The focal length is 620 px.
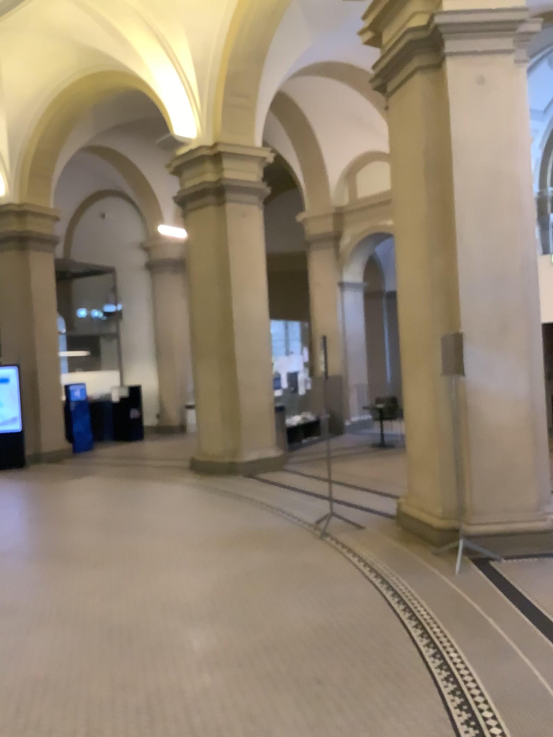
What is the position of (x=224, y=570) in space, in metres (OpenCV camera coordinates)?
(-0.38, 1.57, 4.65)

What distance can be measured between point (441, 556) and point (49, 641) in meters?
2.83

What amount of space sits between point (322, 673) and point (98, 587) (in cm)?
201

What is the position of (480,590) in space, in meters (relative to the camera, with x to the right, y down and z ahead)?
(1.35, 1.51, 4.06)

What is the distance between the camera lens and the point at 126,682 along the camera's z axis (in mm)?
3137

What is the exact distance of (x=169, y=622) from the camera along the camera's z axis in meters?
3.81

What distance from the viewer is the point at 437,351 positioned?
16.0 feet

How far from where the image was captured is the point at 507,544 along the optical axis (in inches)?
191

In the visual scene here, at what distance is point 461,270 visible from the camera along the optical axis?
494 centimetres

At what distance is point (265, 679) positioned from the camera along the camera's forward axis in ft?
10.1

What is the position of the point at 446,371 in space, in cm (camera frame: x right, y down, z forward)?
(133, 8, 480)

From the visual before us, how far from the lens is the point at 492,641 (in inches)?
132

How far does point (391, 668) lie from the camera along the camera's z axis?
3.13 meters

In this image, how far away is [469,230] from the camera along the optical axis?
4.99 m
